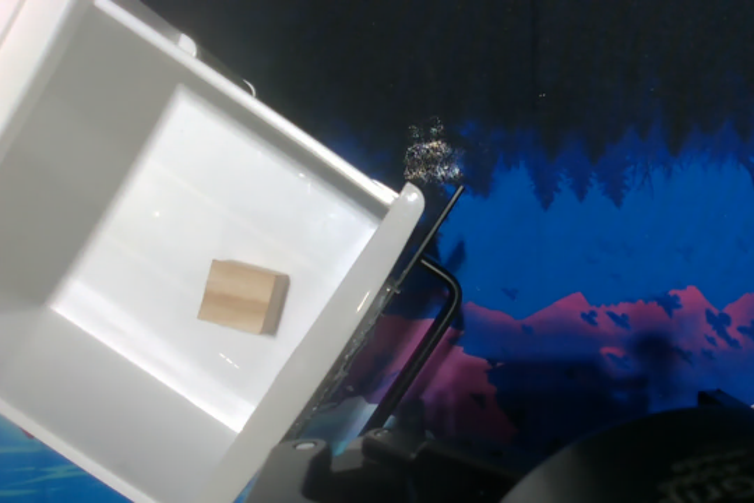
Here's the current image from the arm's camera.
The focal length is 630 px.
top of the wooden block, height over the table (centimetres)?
13.3 centimetres
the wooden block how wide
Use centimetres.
3.6 centimetres
